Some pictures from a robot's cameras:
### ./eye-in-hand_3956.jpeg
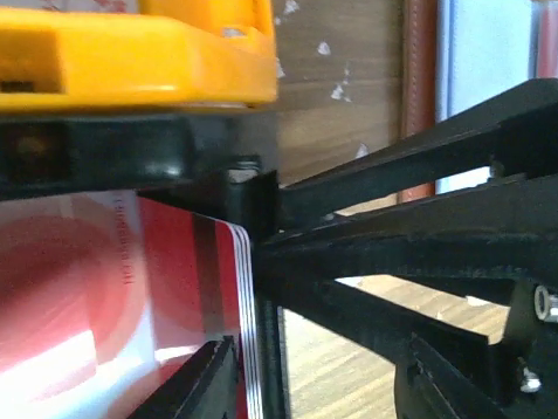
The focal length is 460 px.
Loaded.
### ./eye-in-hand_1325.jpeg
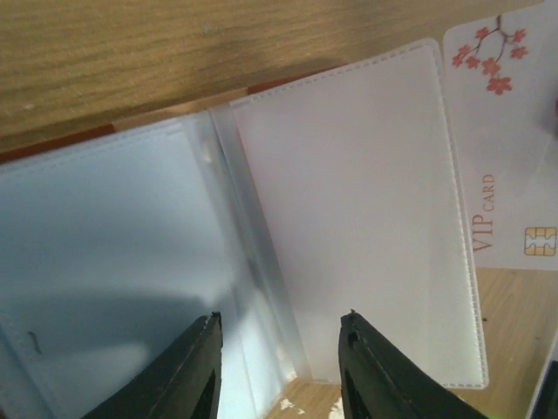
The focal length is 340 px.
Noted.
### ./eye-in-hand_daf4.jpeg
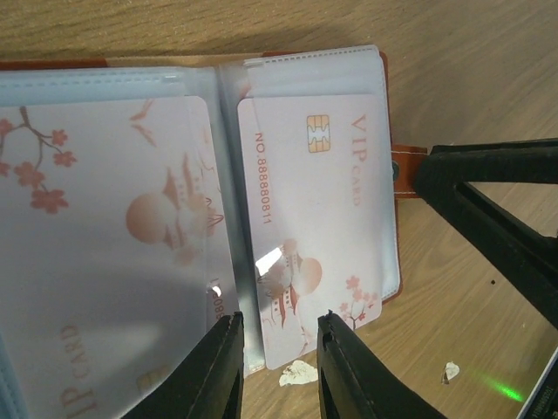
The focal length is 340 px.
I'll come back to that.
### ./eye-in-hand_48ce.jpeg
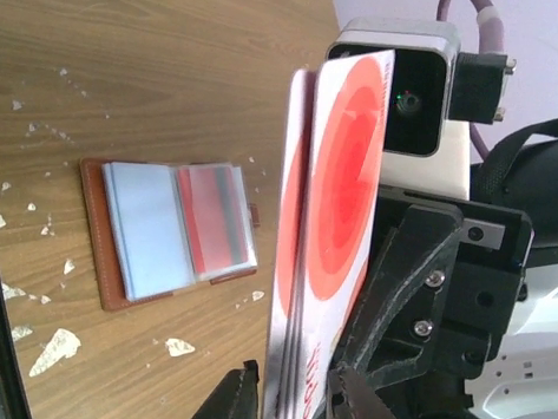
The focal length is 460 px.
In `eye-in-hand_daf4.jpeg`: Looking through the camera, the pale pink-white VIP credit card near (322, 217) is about 113 millimetres away.
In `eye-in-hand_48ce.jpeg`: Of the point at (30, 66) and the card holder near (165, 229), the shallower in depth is the point at (30, 66).
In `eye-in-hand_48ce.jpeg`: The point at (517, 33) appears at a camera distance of 678 millimetres.
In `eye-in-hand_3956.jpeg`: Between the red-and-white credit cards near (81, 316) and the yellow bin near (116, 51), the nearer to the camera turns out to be the yellow bin.
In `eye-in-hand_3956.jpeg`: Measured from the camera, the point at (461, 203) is 87 millimetres away.
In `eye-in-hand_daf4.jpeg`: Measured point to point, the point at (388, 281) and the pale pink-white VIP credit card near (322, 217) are 52 millimetres apart.
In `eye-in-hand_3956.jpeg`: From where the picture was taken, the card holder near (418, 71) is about 175 millimetres away.
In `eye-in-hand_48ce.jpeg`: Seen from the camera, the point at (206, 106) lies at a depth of 437 millimetres.
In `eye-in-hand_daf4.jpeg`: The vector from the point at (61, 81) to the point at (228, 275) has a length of 65 millimetres.
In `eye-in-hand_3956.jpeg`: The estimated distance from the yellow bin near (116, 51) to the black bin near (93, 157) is 13 millimetres.
